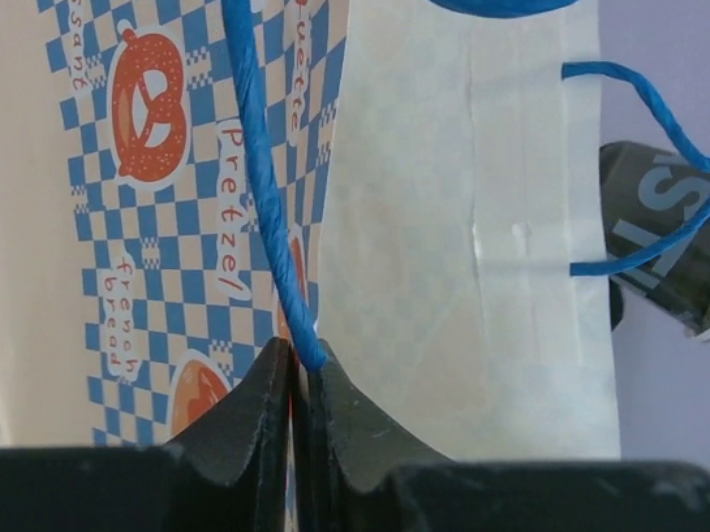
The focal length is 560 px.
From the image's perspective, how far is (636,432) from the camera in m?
0.793

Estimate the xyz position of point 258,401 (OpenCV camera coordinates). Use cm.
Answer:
(-1.7, 2.4, 9.8)

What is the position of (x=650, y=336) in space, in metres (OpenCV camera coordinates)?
(0.386, 0.093, 0.778)

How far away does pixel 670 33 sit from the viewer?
0.748m

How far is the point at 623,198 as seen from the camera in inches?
11.93

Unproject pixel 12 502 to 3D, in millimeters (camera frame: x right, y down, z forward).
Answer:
(-20, 14, 31)

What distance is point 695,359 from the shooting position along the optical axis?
746mm

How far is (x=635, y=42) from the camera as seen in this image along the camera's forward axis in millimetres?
774

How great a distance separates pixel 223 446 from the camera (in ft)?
0.260

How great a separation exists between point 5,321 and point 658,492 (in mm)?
349

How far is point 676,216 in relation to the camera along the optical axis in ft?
0.943

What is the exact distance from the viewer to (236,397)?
102 mm

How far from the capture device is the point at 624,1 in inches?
30.69

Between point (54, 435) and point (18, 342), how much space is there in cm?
5.9

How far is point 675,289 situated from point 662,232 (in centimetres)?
3.0
